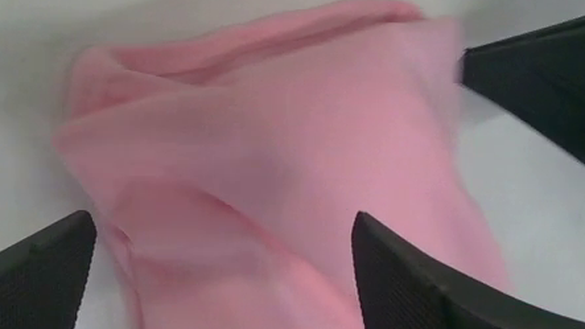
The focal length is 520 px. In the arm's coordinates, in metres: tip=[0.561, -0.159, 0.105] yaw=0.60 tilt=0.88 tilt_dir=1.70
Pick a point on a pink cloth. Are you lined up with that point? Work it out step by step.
Pink cloth: at (230, 151)
Spot straight below the gripper: (146, 185)
Offset right in the image ≈ 0.027 m
Offset up in the image ≈ 0.014 m
Image right, in the arm's axes = (cos(yaw), sin(yaw)) = (cos(0.60), sin(0.60)) = (0.825, 0.565)
Image up, in the arm's axes = (-sin(yaw), cos(yaw)) = (-0.565, 0.825)
Move = offset right * image right + offset up * image up = 0.027 * (0.825, 0.565) + 0.014 * (-0.565, 0.825) = (0.014, 0.027) m
New position = tip + move = (0.561, -0.159) + (0.014, 0.027) = (0.575, -0.132) m
Distance to move = sqrt(0.014^2 + 0.027^2) = 0.030 m
Lined up (within 0.02 m)? 0.030 >= 0.02, so no
